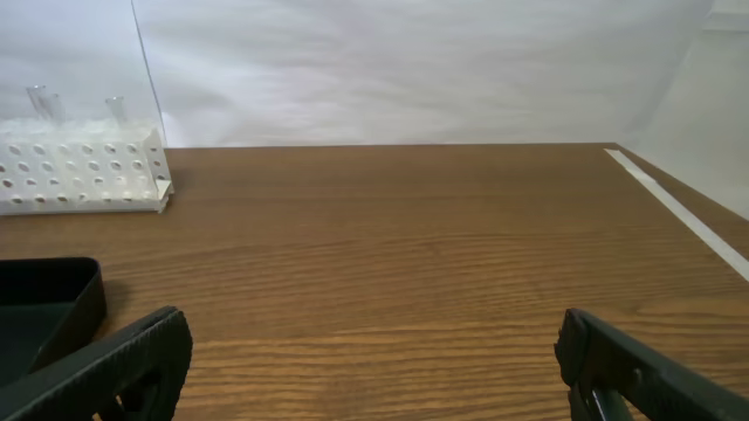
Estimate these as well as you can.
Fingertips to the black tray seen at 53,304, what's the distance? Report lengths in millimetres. approx 348 mm
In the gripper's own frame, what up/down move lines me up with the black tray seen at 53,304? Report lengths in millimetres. down 143 mm
